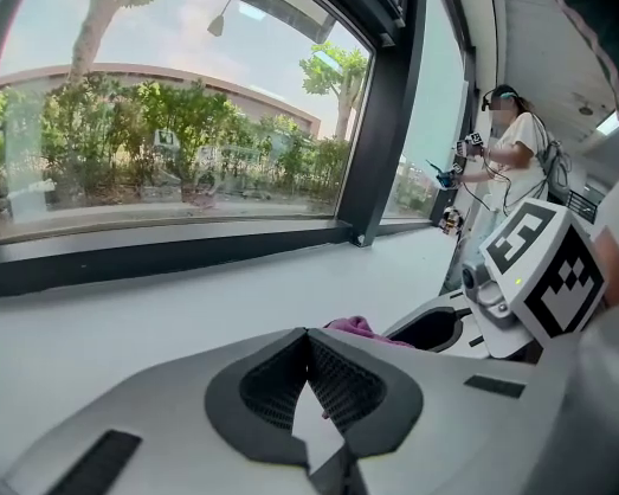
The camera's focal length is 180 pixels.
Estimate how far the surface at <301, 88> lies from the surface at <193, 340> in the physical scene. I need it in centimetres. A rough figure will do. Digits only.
49
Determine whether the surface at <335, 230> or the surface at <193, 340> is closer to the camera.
surface at <193, 340>
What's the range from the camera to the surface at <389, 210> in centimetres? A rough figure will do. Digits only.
87
